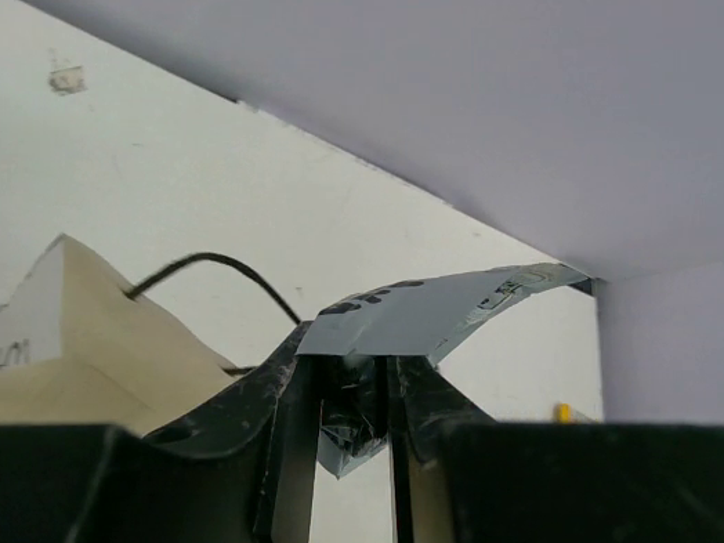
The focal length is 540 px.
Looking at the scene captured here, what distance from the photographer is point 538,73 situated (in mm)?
483

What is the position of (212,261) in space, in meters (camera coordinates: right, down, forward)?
(-0.135, -0.009, 0.492)

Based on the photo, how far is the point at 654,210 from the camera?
2.308 ft

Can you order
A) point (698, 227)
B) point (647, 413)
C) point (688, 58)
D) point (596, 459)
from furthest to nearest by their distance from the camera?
point (647, 413), point (698, 227), point (688, 58), point (596, 459)

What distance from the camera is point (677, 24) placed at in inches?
16.31

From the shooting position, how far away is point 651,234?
0.773m

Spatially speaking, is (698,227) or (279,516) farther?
(698,227)

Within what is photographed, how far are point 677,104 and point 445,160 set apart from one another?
0.243 metres

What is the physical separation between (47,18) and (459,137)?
0.394 meters

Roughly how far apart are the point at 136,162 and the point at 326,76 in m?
0.190

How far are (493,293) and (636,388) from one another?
2.868ft

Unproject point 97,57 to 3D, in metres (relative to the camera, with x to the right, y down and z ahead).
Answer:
(-0.226, -0.183, 0.465)

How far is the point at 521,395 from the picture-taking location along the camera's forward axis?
2.411 ft

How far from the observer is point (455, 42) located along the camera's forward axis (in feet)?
1.494

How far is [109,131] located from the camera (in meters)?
0.459

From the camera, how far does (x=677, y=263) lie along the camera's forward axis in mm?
856

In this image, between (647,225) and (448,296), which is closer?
(448,296)

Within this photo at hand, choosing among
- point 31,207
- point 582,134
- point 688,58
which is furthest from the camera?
point 582,134

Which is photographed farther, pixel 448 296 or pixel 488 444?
pixel 448 296

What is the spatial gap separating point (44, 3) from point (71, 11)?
19 mm

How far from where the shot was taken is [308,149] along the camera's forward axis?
1.938 ft

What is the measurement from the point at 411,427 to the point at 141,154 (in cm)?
45.8

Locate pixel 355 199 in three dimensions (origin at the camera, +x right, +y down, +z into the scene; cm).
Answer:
(-0.7, -8.2, 61.9)
